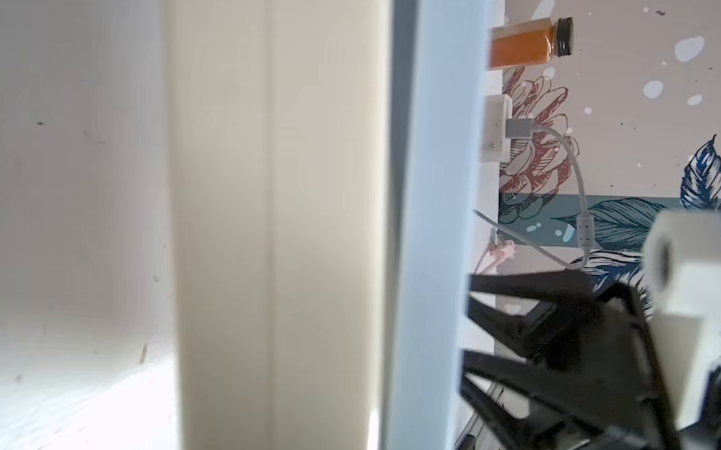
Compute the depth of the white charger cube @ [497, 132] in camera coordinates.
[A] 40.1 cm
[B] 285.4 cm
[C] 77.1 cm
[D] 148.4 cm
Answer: [A]
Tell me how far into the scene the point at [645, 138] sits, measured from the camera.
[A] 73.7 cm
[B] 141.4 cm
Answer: [A]
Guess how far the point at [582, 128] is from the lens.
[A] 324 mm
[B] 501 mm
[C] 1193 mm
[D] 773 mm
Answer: [D]
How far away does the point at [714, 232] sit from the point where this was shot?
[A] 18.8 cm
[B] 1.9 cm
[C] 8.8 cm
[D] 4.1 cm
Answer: [A]
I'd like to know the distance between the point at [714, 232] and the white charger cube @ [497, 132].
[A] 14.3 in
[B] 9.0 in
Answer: [B]
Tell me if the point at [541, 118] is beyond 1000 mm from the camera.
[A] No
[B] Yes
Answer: [A]
